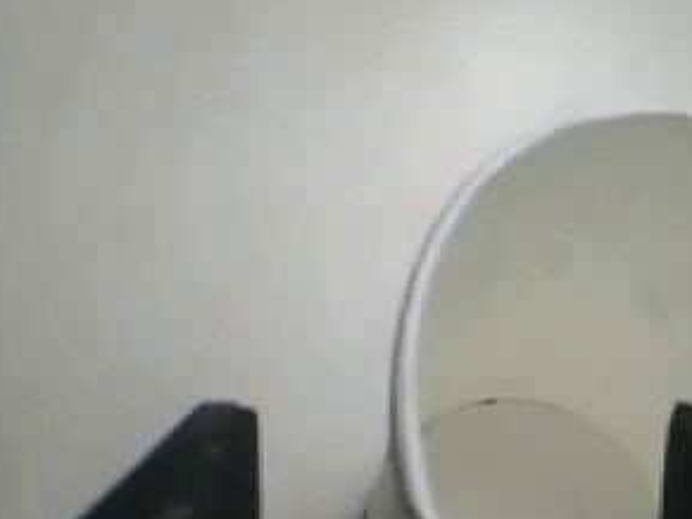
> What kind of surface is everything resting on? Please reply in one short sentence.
It is a plain, pale, smooth-looking surface.
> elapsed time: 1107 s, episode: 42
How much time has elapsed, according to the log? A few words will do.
1107 seconds
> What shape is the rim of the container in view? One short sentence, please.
The rim is round.
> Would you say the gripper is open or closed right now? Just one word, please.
Open
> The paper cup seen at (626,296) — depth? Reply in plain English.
It's 17.8 cm away.
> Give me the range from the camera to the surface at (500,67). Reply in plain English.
The depth is 25.5 cm.
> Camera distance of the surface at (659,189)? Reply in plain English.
Roughly 15.7 cm.
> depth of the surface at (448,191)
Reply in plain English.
Approximately 23.9 cm.
